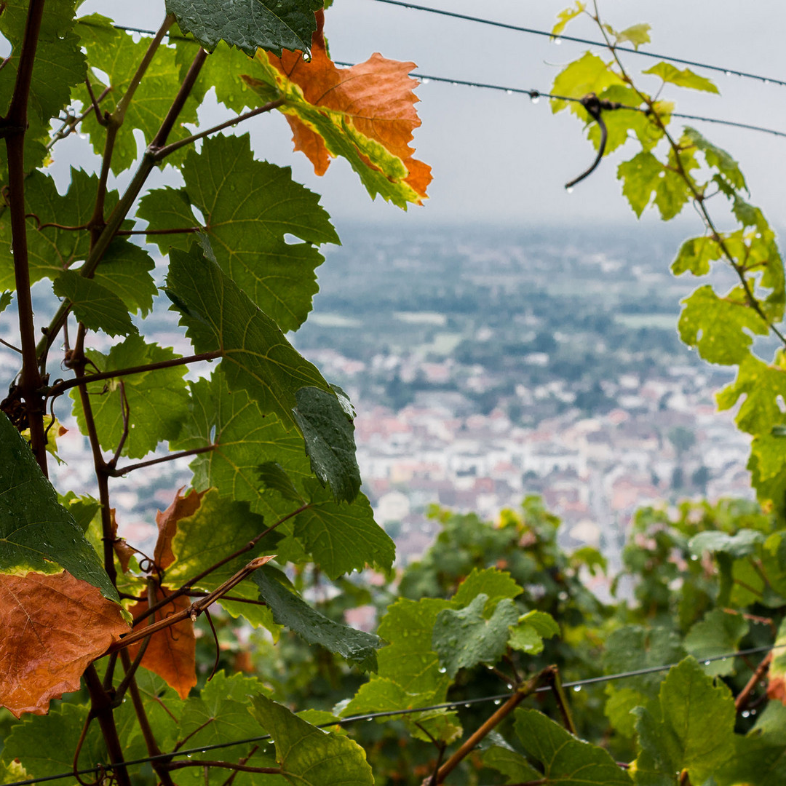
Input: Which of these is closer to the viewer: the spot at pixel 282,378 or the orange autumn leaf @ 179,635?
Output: The spot at pixel 282,378.
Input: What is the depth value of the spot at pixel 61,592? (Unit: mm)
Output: About 564 millimeters.
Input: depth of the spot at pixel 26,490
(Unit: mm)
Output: About 566 millimeters.
